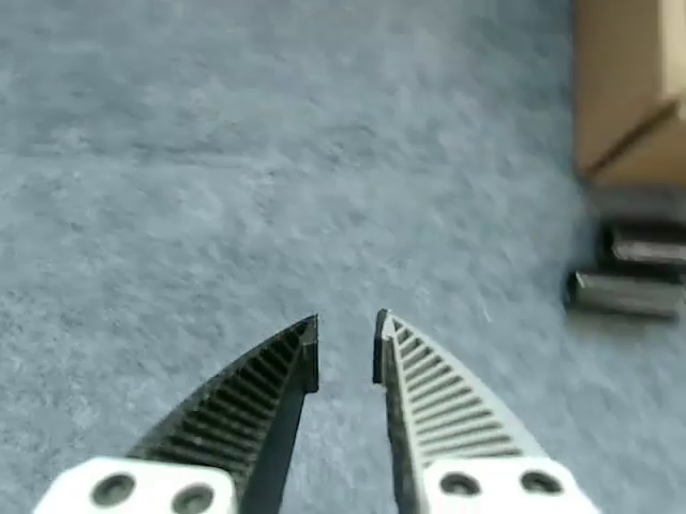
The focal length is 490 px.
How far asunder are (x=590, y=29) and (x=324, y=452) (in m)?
0.17

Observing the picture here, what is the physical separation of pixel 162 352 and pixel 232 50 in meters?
0.12

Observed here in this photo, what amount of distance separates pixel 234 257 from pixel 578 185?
12.9 cm

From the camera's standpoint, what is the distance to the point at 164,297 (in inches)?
7.33

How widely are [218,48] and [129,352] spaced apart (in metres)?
0.12

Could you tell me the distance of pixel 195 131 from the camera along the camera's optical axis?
0.19 metres

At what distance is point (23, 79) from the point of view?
0.20 m

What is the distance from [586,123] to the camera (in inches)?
6.54

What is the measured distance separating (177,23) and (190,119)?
39 mm

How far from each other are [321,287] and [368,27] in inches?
4.01

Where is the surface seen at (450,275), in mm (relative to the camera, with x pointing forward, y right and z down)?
(178, 42, 10)

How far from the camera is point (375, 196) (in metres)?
0.18

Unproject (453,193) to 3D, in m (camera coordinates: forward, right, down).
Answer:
(0.180, 0.044, -0.021)

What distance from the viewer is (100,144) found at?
19.0 centimetres

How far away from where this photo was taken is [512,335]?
0.17 metres

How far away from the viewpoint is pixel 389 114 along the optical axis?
18.6 cm

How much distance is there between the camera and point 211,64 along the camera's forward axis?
7.54 inches

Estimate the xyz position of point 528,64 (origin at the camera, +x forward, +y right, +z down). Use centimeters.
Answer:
(18.2, 7.2, -6.9)
